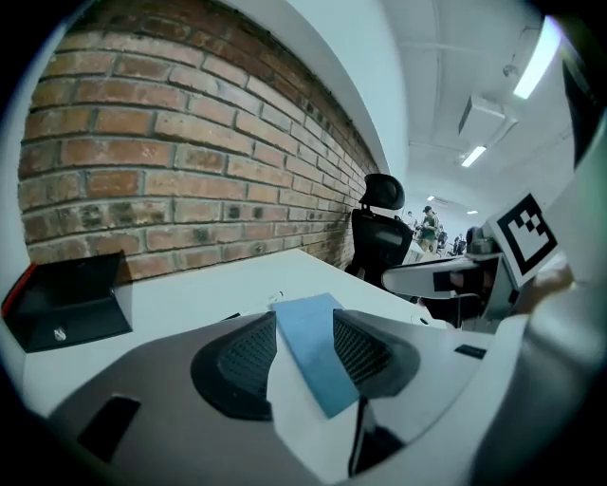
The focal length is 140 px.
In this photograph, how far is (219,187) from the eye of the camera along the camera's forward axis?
0.302 m

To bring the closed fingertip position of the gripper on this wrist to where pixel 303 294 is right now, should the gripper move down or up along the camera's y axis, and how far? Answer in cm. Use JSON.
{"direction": "down", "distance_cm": 7.5}

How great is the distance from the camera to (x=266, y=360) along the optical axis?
0.275 feet

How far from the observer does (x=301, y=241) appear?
0.649 metres

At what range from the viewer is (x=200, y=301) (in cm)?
22.7

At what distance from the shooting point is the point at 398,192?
0.624 meters

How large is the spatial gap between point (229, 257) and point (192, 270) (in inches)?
4.32

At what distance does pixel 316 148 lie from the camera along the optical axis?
522 mm

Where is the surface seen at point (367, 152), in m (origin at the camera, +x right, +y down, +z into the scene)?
(0.479, -0.698, 0.964)

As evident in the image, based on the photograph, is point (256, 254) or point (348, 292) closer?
point (348, 292)

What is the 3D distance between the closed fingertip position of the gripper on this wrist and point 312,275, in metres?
0.322

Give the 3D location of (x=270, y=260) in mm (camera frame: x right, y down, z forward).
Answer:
(-118, 63, 466)

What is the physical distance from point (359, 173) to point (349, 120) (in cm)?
40.7

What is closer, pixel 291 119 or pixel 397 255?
pixel 291 119

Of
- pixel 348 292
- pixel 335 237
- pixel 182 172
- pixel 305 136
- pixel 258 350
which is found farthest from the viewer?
pixel 335 237

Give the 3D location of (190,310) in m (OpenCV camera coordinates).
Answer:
(-0.206, 0.124, 0.199)

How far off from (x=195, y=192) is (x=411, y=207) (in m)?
4.699

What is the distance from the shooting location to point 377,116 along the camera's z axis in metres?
0.555

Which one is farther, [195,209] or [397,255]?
[397,255]

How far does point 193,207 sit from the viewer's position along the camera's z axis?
0.882ft

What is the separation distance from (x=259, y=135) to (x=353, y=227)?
2.809ft

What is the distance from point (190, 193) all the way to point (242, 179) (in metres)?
0.135

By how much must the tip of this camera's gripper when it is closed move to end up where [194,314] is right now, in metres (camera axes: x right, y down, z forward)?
(-0.201, 0.074, 0.086)

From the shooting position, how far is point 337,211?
850 mm

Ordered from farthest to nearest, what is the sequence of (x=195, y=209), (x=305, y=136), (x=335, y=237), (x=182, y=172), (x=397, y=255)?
(x=335, y=237) > (x=397, y=255) > (x=305, y=136) > (x=195, y=209) > (x=182, y=172)

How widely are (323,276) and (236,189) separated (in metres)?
0.353

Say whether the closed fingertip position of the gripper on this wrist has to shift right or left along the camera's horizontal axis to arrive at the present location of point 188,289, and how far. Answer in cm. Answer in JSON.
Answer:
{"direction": "left", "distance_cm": 25.5}
